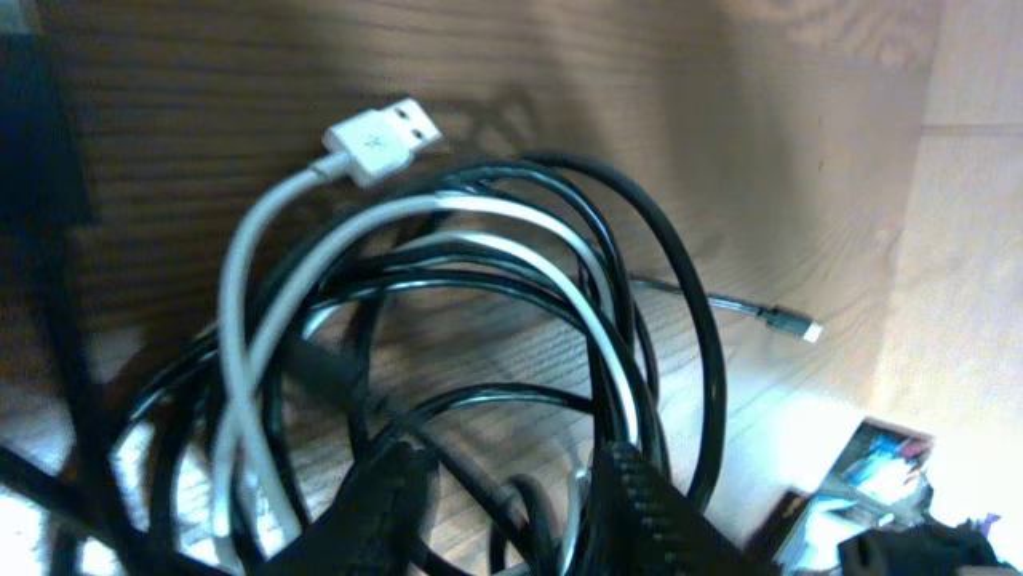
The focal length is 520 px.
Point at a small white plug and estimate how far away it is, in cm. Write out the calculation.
Location: (381, 136)
Edges: (367, 111), (399, 171)
Apparent size = √((399 − 367)² + (171 − 111)²) = 68 px
Actual size ≈ 1.5 cm
Depth = focal length × actual size / apparent size = 520 × 1.5 / 68 = 11.5 cm
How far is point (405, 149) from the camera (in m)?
0.13
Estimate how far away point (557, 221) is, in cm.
14.2
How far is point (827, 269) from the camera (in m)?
0.46
